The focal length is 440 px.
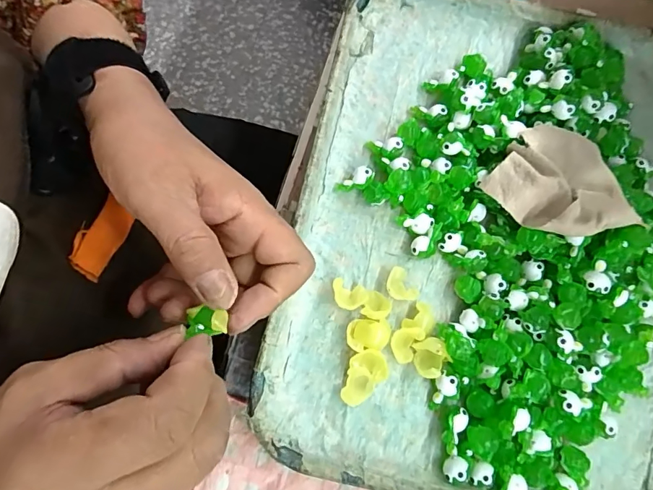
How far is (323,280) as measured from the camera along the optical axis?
28.8 cm

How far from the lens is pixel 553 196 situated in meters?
0.271

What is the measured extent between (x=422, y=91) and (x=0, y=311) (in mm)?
300

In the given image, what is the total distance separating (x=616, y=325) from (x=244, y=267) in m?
0.226

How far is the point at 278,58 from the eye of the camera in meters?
1.189

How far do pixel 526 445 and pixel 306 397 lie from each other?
131 mm

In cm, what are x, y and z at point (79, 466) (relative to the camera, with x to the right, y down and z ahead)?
(-8.4, 7.5, 14.9)

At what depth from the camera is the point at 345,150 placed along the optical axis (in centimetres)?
31.1

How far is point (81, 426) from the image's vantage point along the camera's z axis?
156mm

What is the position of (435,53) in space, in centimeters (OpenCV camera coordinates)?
(8.3, -14.5, 33.5)

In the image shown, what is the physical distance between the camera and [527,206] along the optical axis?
0.902ft

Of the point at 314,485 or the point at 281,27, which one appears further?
the point at 281,27

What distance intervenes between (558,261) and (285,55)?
3.565 ft

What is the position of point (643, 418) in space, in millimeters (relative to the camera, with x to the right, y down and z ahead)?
(197, 108, 277)

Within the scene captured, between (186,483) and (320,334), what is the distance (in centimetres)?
12.5

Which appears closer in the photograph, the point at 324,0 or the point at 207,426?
the point at 207,426

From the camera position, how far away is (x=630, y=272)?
0.952 ft

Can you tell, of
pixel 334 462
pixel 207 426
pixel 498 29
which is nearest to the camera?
pixel 207 426

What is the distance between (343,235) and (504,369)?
129 millimetres

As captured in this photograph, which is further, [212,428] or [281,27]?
[281,27]

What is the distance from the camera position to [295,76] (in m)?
1.175

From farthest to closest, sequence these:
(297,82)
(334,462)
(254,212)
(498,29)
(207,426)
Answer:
1. (297,82)
2. (498,29)
3. (334,462)
4. (254,212)
5. (207,426)

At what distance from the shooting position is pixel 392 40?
0.335 metres
